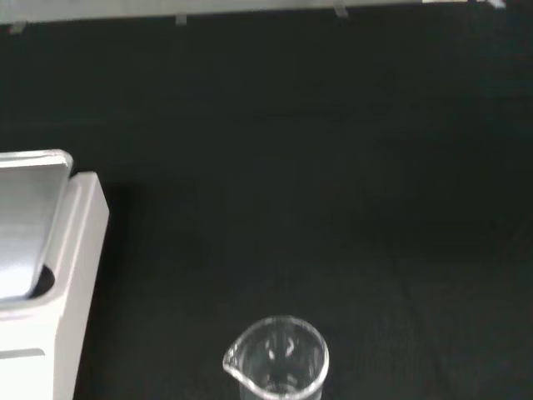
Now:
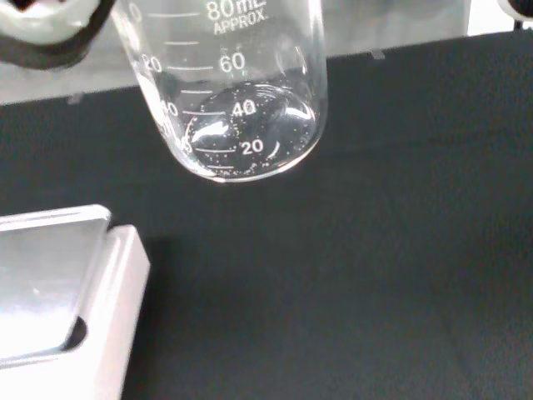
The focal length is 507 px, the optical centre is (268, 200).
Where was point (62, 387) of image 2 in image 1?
[30, 336]
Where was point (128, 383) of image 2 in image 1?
[91, 331]
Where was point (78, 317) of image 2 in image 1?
[44, 265]
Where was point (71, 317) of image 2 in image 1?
[36, 265]
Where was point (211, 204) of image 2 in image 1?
[172, 154]
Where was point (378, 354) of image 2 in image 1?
[336, 310]
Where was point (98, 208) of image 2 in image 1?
[59, 153]
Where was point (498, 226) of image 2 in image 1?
[449, 194]
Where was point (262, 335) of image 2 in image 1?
[226, 288]
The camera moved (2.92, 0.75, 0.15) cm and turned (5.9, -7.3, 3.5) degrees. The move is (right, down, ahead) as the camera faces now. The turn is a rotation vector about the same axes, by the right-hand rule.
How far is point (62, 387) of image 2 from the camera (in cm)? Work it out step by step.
In image 1: (30, 336)
Lens distortion: small
Corrected for the turn = (30, 336) rotated by (-5.9, 7.3, -3.5) degrees = (108, 398)
Shift in x = 108 - 62 = 46 px
Pixels from centre = 108 - 268 = -160 px
Depth = (focal length * move right - pixels from centre * move ahead) / shift = (507 * 2.92 - (-160) * 0.15) / 46 = (1480.44 - (-24)) / 46 = 1504.44 / 46 = 32.7 cm
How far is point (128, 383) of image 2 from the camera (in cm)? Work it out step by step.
In image 1: (91, 331)
Lens distortion: small
Corrected for the turn = (91, 331) rotated by (-5.9, 7.3, -3.5) degrees = (166, 392)
Shift in x = 166 - 128 = 38 px
Pixels from centre = 166 - 268 = -102 px
Depth = (focal length * move right - pixels from centre * move ahead) / shift = (507 * 2.92 - (-102) * 0.15) / 38 = (1480.44 - (-15.3)) / 38 = 1495.74 / 38 = 39.4 cm
